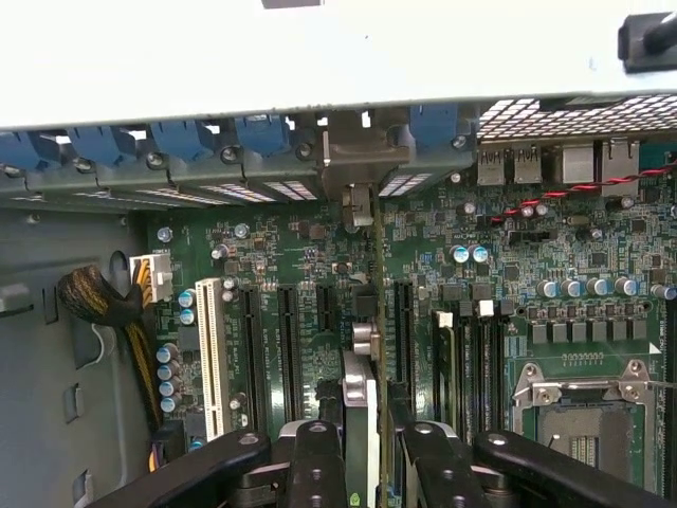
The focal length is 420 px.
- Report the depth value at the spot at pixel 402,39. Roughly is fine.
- 7 cm
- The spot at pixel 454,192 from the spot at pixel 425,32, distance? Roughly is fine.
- 15 cm
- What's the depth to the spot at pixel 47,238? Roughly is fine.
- 16 cm
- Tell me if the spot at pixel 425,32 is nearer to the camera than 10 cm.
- yes
